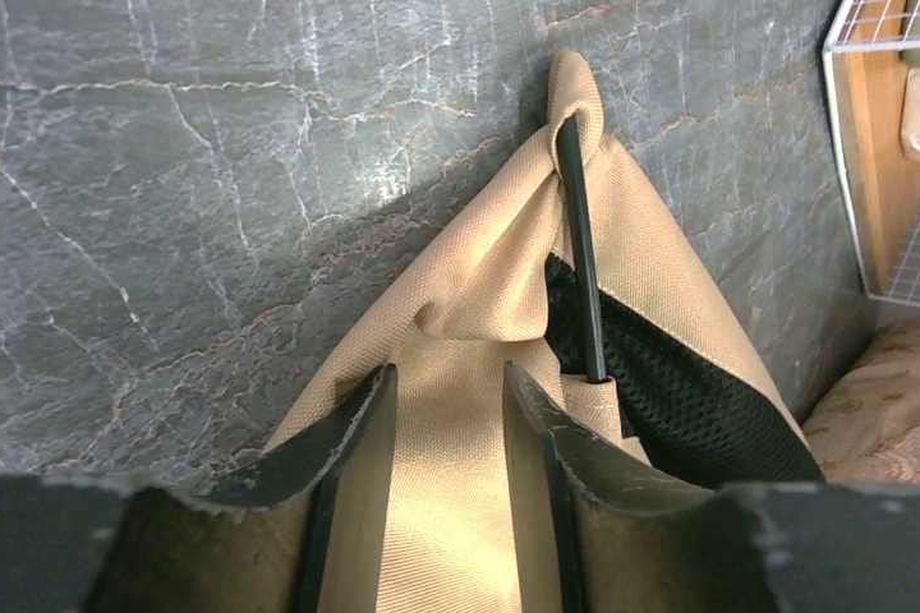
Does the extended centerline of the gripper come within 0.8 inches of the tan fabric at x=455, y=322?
Yes.
